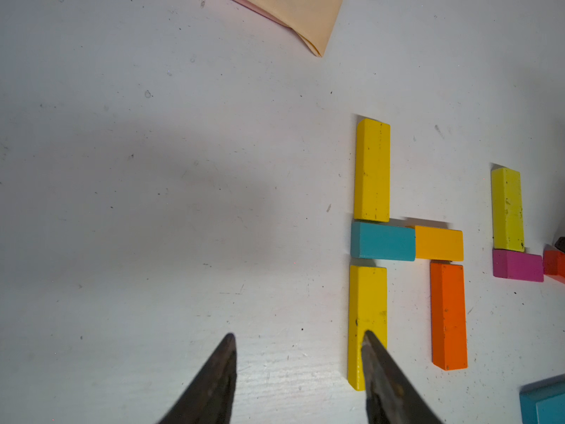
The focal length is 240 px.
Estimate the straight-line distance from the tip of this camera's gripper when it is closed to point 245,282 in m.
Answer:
0.100

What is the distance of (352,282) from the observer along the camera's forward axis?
0.674 feet

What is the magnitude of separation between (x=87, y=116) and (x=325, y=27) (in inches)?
8.30

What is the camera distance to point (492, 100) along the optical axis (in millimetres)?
291

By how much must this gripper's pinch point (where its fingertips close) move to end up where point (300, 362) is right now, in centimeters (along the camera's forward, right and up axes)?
(9.7, 0.9, -6.5)

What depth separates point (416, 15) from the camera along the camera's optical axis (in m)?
0.275

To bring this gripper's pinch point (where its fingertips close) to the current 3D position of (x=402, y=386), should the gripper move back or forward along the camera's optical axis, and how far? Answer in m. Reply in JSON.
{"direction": "back", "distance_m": 0.030}

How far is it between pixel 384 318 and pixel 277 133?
177 millimetres

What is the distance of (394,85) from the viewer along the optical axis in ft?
0.828

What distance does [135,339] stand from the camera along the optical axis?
6.63 inches

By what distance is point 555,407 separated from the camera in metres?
0.238

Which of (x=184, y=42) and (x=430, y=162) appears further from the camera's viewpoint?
(x=430, y=162)

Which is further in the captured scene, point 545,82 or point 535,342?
point 545,82

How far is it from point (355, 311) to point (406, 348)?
7.2 cm

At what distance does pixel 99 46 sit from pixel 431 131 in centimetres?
31.6

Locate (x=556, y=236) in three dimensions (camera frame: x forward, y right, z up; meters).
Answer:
(0.291, 0.364, -0.031)

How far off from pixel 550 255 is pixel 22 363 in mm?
490

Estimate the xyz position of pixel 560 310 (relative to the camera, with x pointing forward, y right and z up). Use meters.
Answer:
(0.275, 0.348, -0.115)

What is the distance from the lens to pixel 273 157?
208mm

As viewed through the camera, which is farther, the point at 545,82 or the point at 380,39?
the point at 545,82

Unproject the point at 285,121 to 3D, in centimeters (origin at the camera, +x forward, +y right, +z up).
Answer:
(21.5, 0.3, 7.7)

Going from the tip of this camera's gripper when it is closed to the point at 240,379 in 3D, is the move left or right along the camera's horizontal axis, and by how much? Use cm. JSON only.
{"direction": "left", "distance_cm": 3.7}

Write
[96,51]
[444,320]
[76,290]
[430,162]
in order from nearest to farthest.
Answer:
1. [76,290]
2. [96,51]
3. [444,320]
4. [430,162]

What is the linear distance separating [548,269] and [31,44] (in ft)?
1.732

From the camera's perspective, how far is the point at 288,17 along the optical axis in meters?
0.209

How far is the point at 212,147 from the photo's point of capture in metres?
0.196

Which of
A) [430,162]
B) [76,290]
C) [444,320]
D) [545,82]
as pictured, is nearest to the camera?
[76,290]
